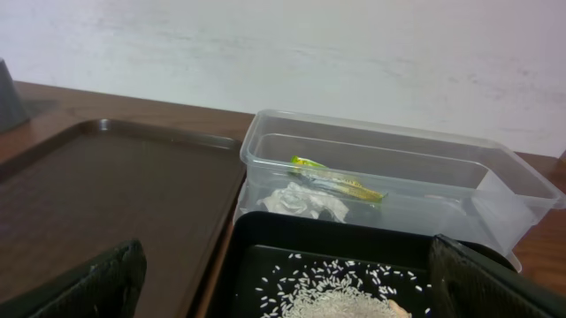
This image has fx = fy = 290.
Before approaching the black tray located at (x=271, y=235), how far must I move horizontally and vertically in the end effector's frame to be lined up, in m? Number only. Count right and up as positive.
-0.010, -0.130
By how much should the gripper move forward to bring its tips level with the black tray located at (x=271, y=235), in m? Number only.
0.171
